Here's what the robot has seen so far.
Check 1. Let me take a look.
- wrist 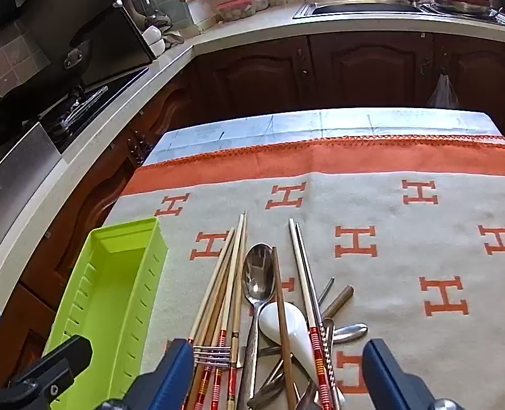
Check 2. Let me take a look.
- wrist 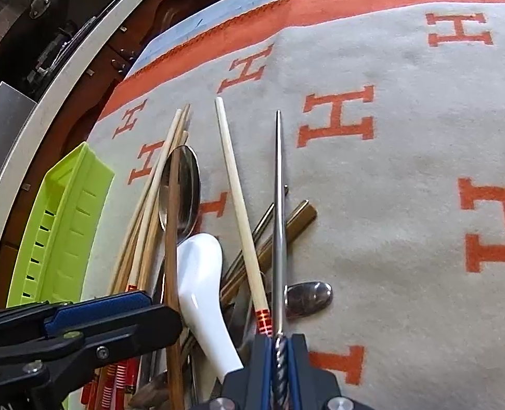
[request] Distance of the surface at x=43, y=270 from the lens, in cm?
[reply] 22.3 cm or so.
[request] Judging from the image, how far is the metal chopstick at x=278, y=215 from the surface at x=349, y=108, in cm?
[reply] That's roughly 8.0 cm.
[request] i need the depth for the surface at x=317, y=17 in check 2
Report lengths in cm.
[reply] Somewhere near 24.7 cm.
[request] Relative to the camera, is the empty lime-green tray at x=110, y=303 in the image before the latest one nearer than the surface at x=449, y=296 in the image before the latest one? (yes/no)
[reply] no
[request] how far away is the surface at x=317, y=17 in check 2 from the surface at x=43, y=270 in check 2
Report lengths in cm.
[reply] About 31.9 cm apart.
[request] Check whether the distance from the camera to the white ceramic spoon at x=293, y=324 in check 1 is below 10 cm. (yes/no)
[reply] no
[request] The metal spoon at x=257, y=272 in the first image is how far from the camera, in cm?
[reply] I'd say 31.8 cm.
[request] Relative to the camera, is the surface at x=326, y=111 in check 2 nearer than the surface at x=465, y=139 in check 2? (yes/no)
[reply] no
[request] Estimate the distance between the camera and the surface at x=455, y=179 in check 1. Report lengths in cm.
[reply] Roughly 36.5 cm from the viewpoint.
